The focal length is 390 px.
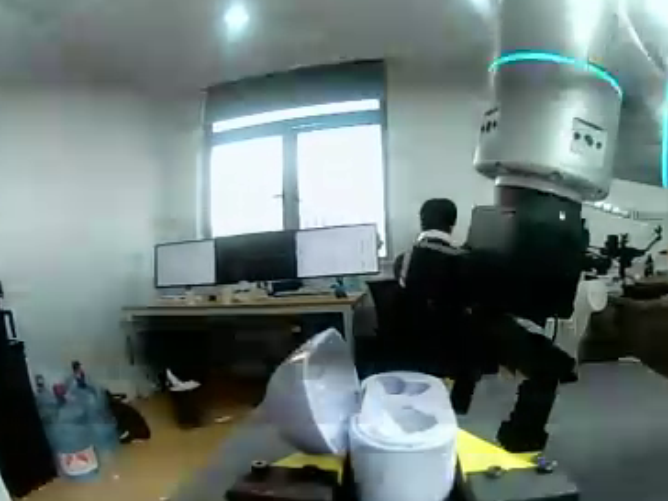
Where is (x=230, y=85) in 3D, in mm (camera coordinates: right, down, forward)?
(-989, -1504, 3228)

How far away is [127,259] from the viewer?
2.64m

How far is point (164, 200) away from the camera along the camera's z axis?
309.2 centimetres

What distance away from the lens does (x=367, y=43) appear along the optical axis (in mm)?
2639

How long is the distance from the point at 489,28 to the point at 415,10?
574 millimetres

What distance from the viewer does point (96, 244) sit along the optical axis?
2.34 metres

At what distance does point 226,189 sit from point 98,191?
1.20 m

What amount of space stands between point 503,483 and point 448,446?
0.02 metres

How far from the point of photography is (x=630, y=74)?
0.18 m

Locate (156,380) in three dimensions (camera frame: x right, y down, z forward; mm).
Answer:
(-1442, 977, 2716)

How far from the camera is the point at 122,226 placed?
2609 mm

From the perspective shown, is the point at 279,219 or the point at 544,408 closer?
the point at 544,408

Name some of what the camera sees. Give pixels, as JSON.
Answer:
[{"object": "lid", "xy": [312, 395]}]

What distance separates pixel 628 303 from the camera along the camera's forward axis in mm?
1219

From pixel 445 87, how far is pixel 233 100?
1812mm

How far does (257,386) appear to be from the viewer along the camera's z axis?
2.77 m

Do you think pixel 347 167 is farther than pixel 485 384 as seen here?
Yes
